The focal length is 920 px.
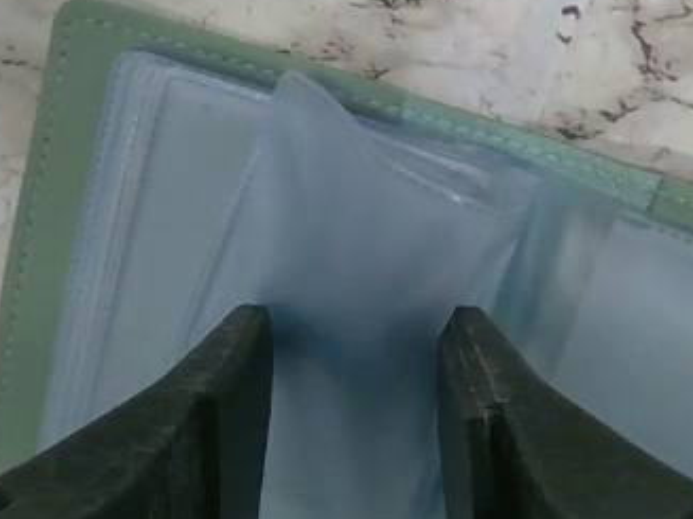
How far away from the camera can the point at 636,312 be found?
0.499 feet

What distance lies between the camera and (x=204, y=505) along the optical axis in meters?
0.089

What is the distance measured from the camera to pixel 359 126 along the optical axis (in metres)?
0.150

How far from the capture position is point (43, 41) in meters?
0.157

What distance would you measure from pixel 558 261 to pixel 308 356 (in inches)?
1.78

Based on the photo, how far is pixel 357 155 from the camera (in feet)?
0.491

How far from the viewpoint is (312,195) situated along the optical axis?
152 mm

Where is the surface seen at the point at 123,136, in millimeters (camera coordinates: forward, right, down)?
(159, -38, -21)

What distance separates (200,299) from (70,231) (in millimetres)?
27

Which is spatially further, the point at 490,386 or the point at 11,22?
the point at 11,22

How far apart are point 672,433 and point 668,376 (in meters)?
0.011

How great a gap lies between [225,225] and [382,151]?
30mm

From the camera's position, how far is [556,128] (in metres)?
0.148

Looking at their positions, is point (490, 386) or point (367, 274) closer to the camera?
point (490, 386)

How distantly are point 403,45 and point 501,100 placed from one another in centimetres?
1.8

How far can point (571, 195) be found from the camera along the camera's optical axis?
0.149 m

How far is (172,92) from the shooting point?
0.156 meters

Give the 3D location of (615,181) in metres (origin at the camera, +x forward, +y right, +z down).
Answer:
(0.148, 0.044, -0.013)

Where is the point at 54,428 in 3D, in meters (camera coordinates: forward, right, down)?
(0.181, -0.056, 0.032)

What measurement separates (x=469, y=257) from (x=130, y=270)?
6.1 cm
